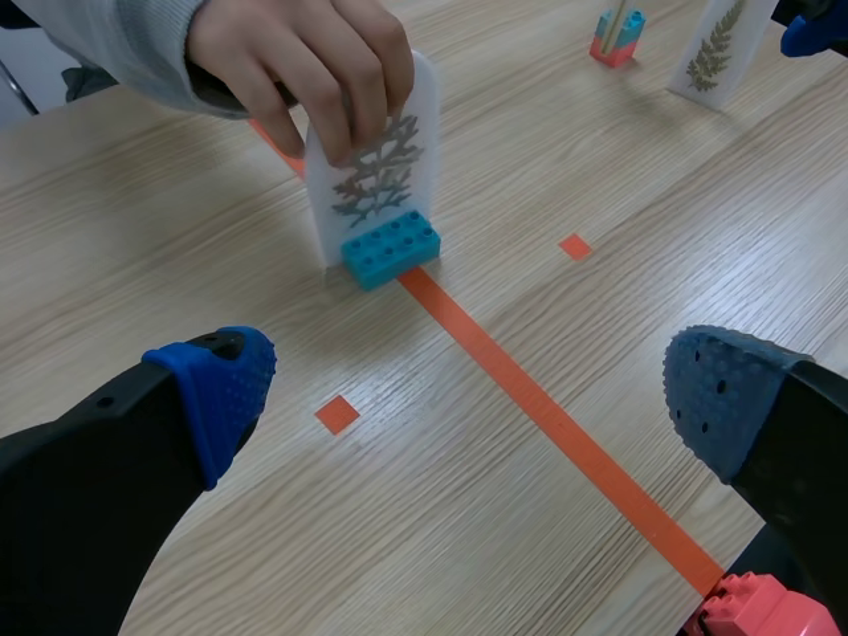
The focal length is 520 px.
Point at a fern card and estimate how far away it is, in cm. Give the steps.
Location: (720, 53)
Edge pixels: (696, 32), (752, 59)
Apparent span = sqrt((752 - 696)**2 + (59 - 32)**2) = 62 px
Real span ~ 5.3 cm
Distance = focal length * real span / apparent span = 520 * 5.3 / 62 = 44.5 cm
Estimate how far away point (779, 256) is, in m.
0.40
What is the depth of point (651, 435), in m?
0.32
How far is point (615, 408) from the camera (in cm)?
32.7
